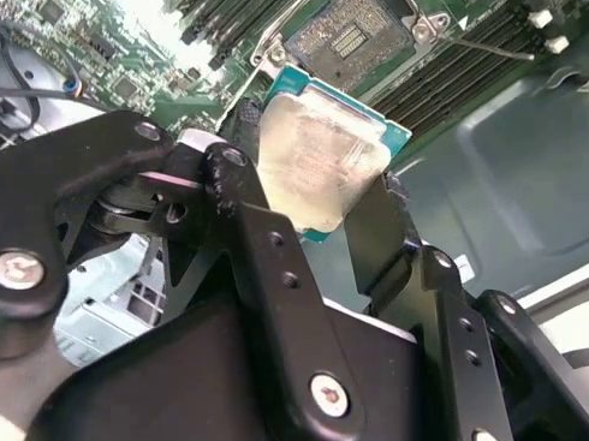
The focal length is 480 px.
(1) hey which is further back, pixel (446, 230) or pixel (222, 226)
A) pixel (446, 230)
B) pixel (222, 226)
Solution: A) pixel (446, 230)
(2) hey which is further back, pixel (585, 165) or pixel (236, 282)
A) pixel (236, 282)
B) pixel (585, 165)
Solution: B) pixel (585, 165)
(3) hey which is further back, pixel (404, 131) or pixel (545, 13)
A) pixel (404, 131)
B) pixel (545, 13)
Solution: B) pixel (545, 13)
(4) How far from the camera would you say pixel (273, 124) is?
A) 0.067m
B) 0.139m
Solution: B) 0.139m
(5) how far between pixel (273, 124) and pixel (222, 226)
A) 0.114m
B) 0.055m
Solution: B) 0.055m
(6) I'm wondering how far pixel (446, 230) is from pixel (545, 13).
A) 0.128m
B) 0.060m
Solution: A) 0.128m
